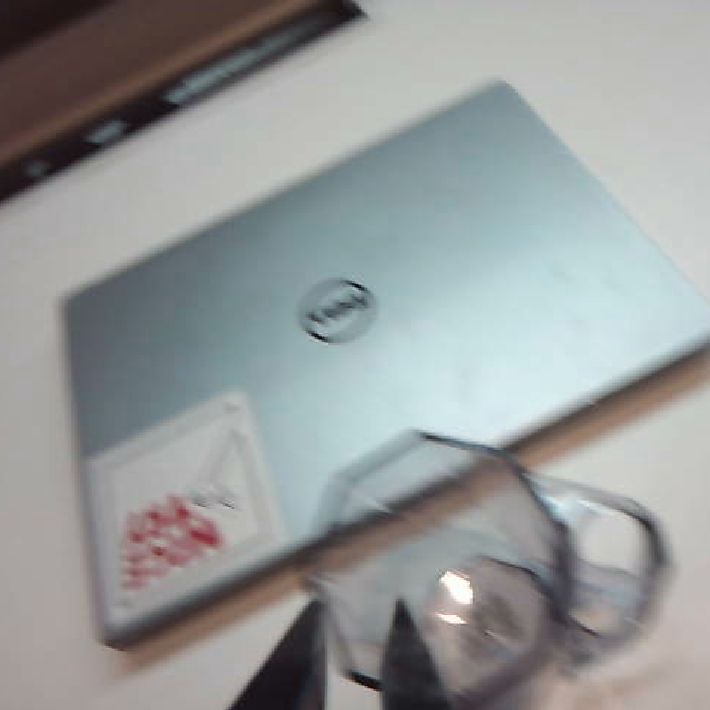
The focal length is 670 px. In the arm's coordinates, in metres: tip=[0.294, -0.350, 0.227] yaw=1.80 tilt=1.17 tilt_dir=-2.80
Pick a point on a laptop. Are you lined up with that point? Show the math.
Laptop: pixel (448, 284)
Spot straight below the gripper: below the picture
Offset right in the picture ≈ -0.024 m
Offset up in the picture ≈ 0.220 m
Picture right, in the arm's axes = (cos(yaw), sin(yaw)) = (cos(1.80), sin(1.80)) = (-0.227, 0.974)
Picture up, in the arm's axes = (-sin(yaw), cos(yaw)) = (-0.974, -0.227)
Move = offset right × picture right + offset up × picture up = -0.024 × (-0.227, 0.974) + 0.220 × (-0.974, -0.227) = (-0.209, -0.073) m
Goal = tip + move = (0.294, -0.350) + (-0.209, -0.073) = (0.085, -0.423) m
Length of the move = √((-0.209)² + (-0.073)²) = 0.221 m
Lined up (within 0.02 m)? 0.221 ≥ 0.02, so no
